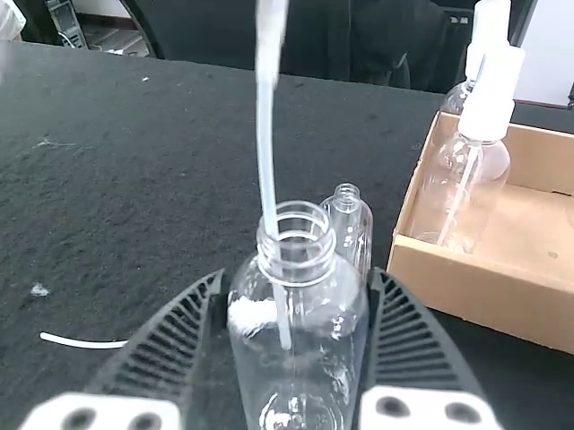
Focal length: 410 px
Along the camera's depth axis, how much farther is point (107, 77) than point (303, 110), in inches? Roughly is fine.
3

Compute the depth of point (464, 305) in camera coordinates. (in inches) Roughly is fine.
10

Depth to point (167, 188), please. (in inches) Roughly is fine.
14

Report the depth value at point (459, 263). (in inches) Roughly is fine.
9

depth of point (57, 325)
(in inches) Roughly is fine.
10

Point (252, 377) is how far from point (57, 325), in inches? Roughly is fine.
8

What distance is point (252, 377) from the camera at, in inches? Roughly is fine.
5

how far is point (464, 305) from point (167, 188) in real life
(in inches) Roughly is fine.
10

